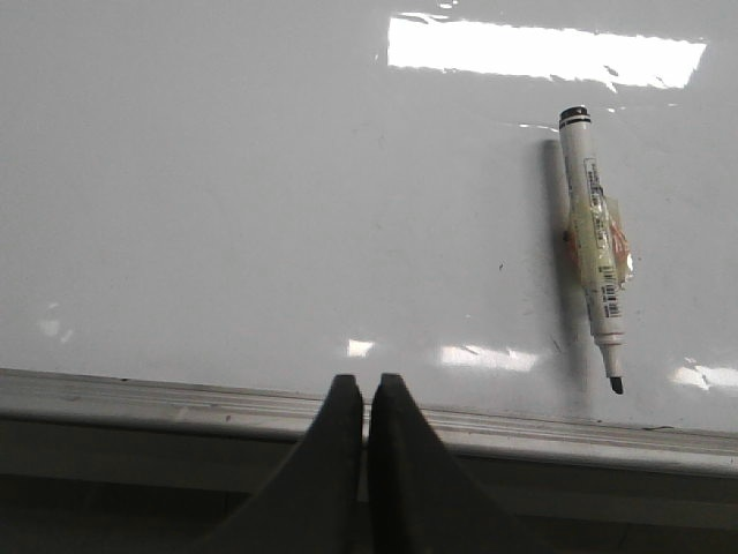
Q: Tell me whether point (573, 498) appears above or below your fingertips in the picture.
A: Below.
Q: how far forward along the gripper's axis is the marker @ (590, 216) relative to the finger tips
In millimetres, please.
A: 155 mm.
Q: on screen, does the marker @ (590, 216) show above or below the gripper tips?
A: Above.
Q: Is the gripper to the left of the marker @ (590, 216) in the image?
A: Yes.
